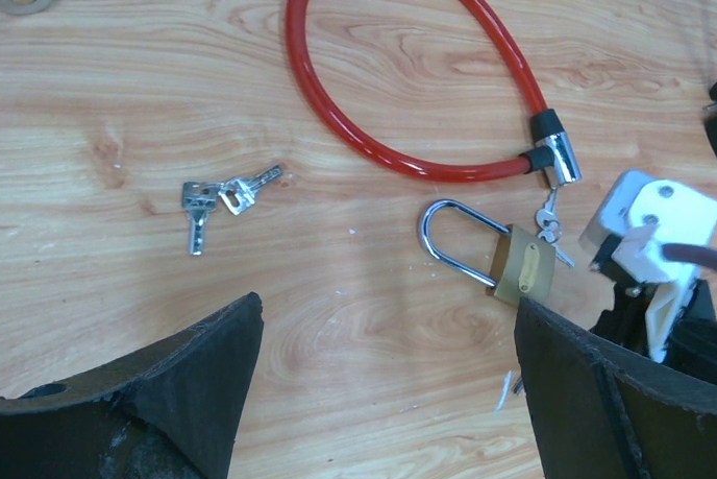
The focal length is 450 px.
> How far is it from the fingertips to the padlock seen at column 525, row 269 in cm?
20.4 centimetres
